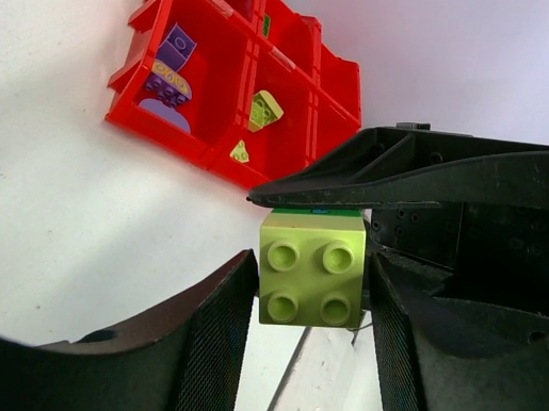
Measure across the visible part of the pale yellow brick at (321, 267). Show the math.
Real size: about 3.2 cm
Opposite edges: (259, 266), (363, 269)
Apparent size = sqrt((363 - 259)^2 + (269 - 266)^2) = 104 px
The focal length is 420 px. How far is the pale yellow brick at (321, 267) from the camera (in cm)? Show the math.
Distance = focal length * real size / apparent size = 420 * 3.2 / 104 = 12.9 cm
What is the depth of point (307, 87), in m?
0.599
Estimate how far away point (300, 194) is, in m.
0.148
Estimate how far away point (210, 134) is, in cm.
48.3
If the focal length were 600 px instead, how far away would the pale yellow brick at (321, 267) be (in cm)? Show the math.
Distance = focal length * real size / apparent size = 600 * 3.2 / 104 = 18.5 cm
